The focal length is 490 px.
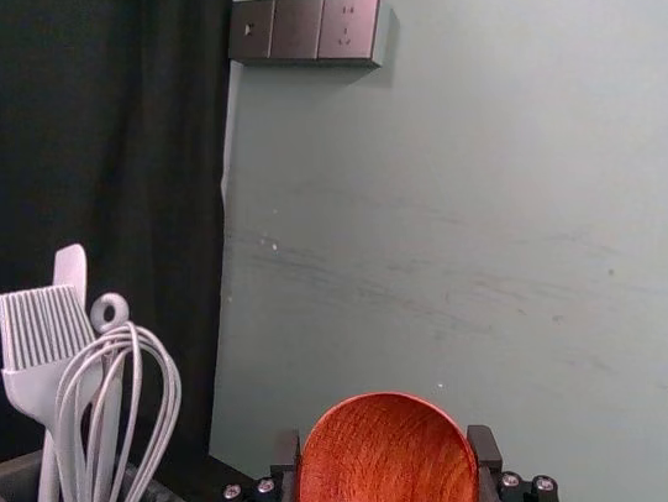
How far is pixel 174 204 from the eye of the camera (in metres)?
0.808

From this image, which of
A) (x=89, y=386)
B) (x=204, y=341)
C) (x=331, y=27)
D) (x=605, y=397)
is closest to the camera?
(x=89, y=386)

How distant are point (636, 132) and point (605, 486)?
1.391 feet

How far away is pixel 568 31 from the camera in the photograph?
0.569 meters

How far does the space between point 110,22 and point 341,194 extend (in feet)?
1.335

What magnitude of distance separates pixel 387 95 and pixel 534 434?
49.9 cm

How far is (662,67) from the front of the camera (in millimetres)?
524

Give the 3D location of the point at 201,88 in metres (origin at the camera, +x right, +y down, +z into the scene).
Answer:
(-0.212, -0.260, 0.794)

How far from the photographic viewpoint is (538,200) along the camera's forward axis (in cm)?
59.6

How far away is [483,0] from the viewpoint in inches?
24.24

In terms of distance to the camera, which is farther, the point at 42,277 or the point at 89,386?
the point at 42,277

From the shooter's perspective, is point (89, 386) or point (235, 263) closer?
point (89, 386)

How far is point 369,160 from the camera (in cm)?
71.1

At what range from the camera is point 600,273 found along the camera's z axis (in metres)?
0.565

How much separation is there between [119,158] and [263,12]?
12.18 inches

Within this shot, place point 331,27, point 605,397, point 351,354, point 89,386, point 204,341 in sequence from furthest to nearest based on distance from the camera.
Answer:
1. point 204,341
2. point 351,354
3. point 331,27
4. point 605,397
5. point 89,386

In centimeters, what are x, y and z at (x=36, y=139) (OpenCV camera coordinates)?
(-40.2, -15.1, 67.0)

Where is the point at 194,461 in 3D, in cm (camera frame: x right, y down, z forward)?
(-14.8, 22.4, 51.2)

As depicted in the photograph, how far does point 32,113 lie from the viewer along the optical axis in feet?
2.166

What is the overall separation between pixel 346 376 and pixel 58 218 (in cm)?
48.4

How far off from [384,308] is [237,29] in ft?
1.602

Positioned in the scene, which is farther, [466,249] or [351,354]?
[351,354]

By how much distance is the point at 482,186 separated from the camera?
63.1 cm
